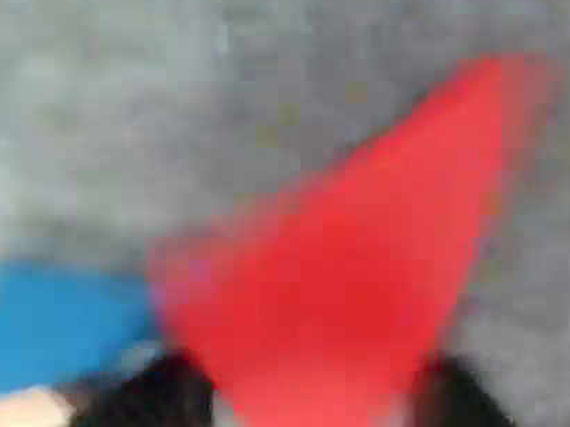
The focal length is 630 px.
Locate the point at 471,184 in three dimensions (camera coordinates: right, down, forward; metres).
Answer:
(0.027, -0.004, 0.094)

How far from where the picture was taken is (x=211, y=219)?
0.334 feet

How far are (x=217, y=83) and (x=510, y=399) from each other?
78 millimetres

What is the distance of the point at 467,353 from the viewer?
0.371ft

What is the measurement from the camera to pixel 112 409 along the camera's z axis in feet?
0.319

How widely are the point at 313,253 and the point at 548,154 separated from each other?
3.8 centimetres

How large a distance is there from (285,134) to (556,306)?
0.055 m

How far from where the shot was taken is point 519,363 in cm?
11.4

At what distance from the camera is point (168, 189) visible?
100 millimetres

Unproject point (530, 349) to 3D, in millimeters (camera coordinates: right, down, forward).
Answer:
(43, 24, 113)

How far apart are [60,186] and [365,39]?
51 millimetres

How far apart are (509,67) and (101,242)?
6.7cm

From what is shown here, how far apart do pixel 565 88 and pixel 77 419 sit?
3.42 inches

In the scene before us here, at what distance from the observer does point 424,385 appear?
106 millimetres

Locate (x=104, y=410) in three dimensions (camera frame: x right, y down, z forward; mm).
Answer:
(-28, 31, 97)

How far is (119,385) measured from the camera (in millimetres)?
102

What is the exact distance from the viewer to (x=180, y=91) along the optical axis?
0.307 ft

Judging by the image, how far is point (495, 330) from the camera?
11.1cm
